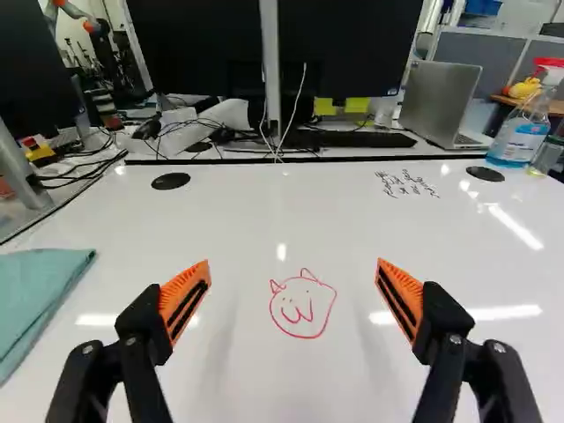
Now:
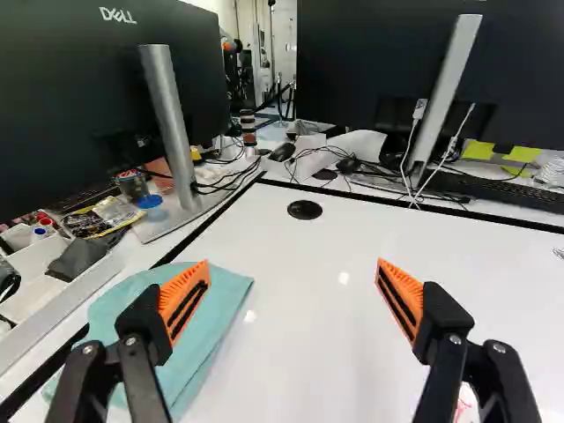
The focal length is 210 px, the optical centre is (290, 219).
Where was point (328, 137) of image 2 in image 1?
[199, 110]
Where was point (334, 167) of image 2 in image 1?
[208, 139]
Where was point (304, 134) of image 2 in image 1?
[170, 109]
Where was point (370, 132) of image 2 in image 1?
[234, 100]
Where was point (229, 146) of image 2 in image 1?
[92, 135]
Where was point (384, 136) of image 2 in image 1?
[246, 102]
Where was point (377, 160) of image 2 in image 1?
[249, 128]
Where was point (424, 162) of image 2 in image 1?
[278, 121]
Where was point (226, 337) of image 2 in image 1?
[58, 306]
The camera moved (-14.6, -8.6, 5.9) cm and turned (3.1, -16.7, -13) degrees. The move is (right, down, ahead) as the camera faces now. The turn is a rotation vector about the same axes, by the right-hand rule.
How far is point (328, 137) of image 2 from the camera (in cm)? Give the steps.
Same point in image 1: (199, 110)
Lens distortion: small
Without the rotation = (199, 110) rotated by (-3.1, 16.7, 13) degrees = (289, 121)
Shift in x = 289 − 328 = -39 px
Pixels from centre = 289 − 290 = -1 px
Depth = (focal length × move right − pixels from centre × move ahead) / shift = (210 × (-14.6) − (-1) × 5.9) / (-39) = (-3066 − (-5.9)) / (-39) = -3060.1 / (-39) = 78.5 cm
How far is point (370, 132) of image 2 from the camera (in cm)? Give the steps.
Same point in image 1: (234, 100)
Lens distortion: small
Without the rotation = (234, 100) rotated by (-3.1, 16.7, 13) degrees = (322, 114)
Shift in x = 322 − 370 = -48 px
Pixels from centre = 322 − 290 = 32 px
Depth = (focal length × move right − pixels from centre × move ahead) / shift = (210 × (-14.6) − 32 × 5.9) / (-48) = (-3066 − 188.8) / (-48) = -3254.8 / (-48) = 67.8 cm
